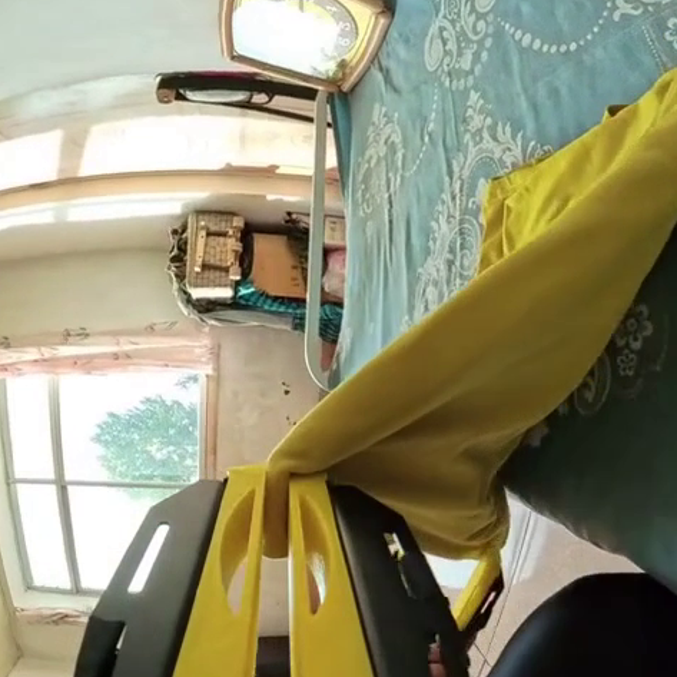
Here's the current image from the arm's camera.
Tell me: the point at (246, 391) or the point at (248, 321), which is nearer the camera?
The point at (248, 321)
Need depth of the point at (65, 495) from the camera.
Approximately 3.40 metres
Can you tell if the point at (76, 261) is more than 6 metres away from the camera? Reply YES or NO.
NO
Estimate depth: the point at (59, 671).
Approximately 2.70 metres
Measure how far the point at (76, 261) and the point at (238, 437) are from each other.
Approximately 2.29 metres
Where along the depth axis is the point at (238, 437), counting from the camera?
Approximately 3.62 metres
